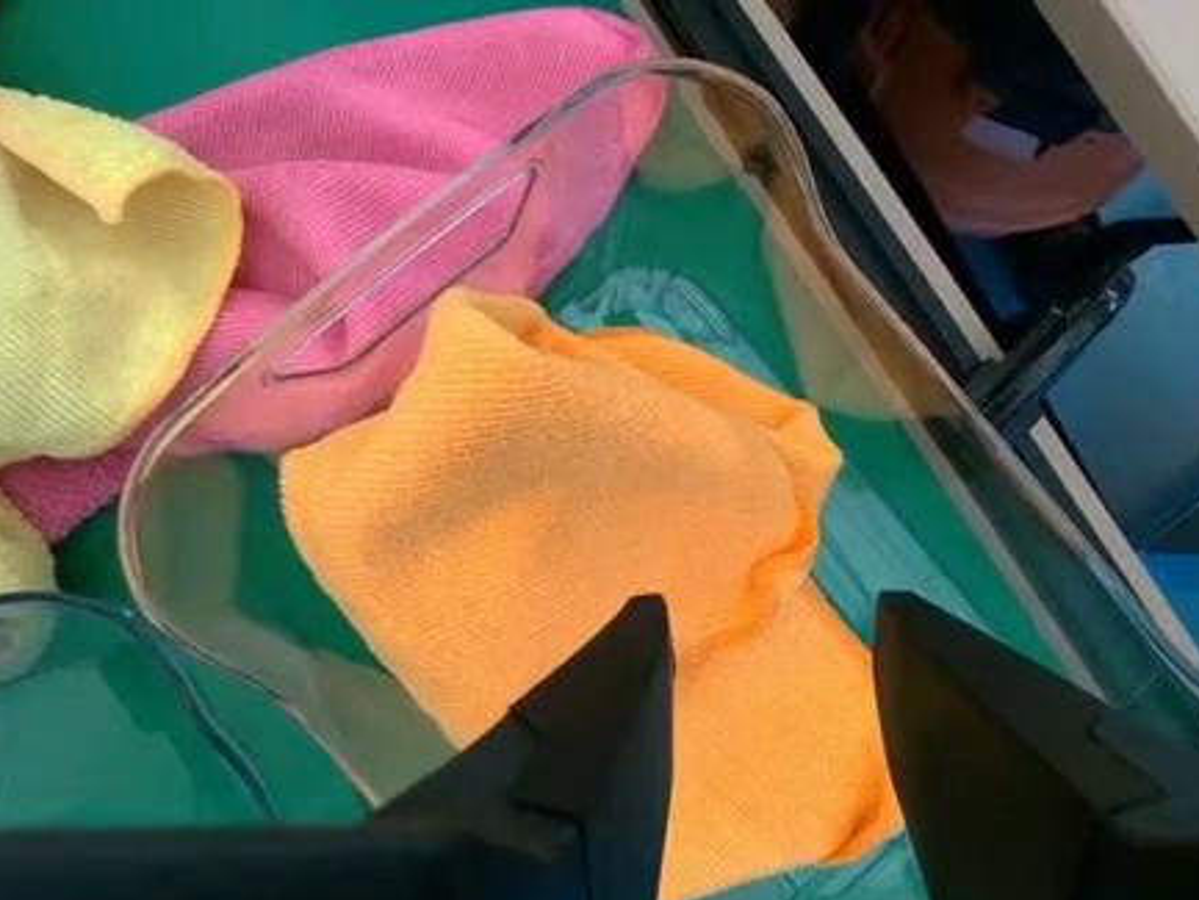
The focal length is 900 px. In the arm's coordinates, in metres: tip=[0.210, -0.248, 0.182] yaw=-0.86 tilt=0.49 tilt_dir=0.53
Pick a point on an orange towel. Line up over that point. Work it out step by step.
Orange towel: pixel (582, 472)
Going straight down, the gripper lands at: (661, 622)
Offset right in the picture ≈ -0.025 m
Offset up in the picture ≈ 0.036 m
Picture right, in the arm's axes = (cos(yaw), sin(yaw)) = (cos(-0.86), sin(-0.86)) = (0.652, -0.758)
Picture up, in the arm's axes = (-sin(yaw), cos(yaw)) = (0.758, 0.652)
Move = offset right · picture right + offset up · picture up = -0.025 · (0.652, -0.758) + 0.036 · (0.758, 0.652) = (0.011, 0.042) m
Goal = tip + move = (0.210, -0.248) + (0.011, 0.042) = (0.221, -0.206) m
Distance to move = √(0.011² + 0.042²) = 0.043 m
Lined up to begin with (within 0.02 m)? 0.043 ≥ 0.02, so no
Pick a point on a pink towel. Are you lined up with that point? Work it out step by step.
Pink towel: pixel (341, 134)
Going straight down, the gripper lands at: (661, 622)
Offset right in the picture ≈ -0.102 m
Offset up in the picture ≈ 0.148 m
Picture right, in the arm's axes = (cos(yaw), sin(yaw)) = (cos(-0.86), sin(-0.86)) = (0.652, -0.758)
Picture up, in the arm's axes = (-sin(yaw), cos(yaw)) = (0.758, 0.652)
Move = offset right · picture right + offset up · picture up = -0.102 · (0.652, -0.758) + 0.148 · (0.758, 0.652) = (0.046, 0.174) m
Goal = tip + move = (0.210, -0.248) + (0.046, 0.174) = (0.256, -0.074) m
Distance to move = √(0.046² + 0.174²) = 0.180 m
Lined up (within 0.02 m)? 0.180 ≥ 0.02, so no
